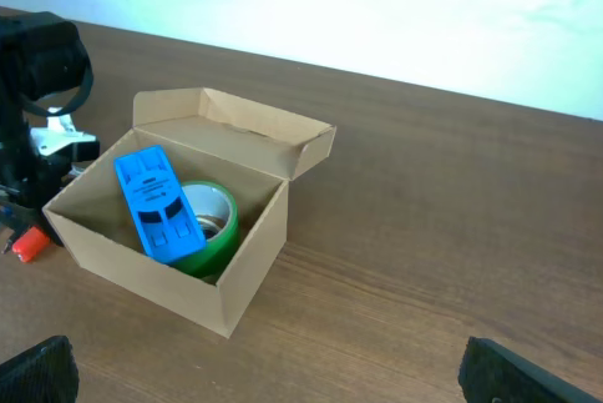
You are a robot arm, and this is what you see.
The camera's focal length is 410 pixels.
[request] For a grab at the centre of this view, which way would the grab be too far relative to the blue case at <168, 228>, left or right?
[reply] Right.
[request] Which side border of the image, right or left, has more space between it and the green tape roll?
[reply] Right.
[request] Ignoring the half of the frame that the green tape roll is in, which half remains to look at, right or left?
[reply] Right.
